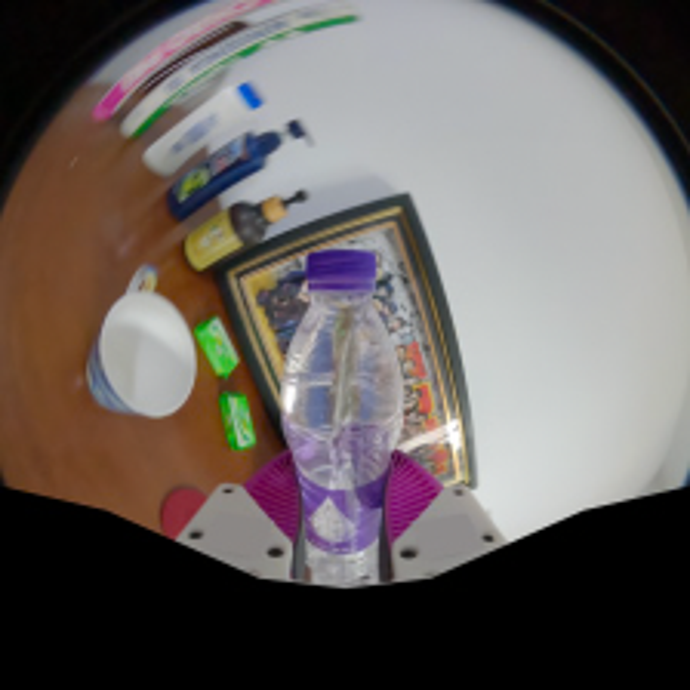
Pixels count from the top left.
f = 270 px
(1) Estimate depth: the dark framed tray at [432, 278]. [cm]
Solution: 39.5
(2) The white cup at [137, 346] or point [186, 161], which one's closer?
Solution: white cup at [137, 346]
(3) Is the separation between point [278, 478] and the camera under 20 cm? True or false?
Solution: true
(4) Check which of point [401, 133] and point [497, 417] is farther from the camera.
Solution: point [497, 417]
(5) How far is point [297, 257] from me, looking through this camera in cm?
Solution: 40.9
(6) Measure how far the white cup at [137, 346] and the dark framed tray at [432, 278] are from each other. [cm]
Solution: 39.3
